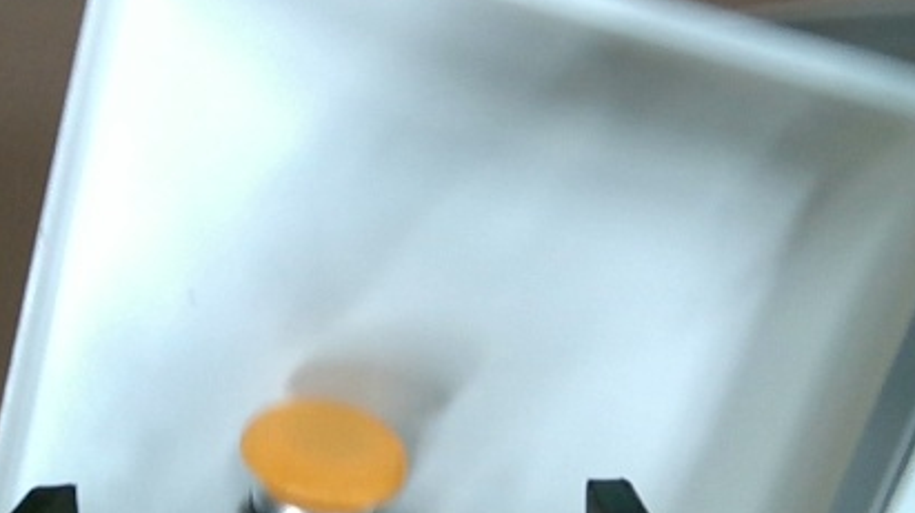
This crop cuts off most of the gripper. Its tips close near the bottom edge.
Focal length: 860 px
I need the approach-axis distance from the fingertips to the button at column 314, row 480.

Approximately 1.6 inches

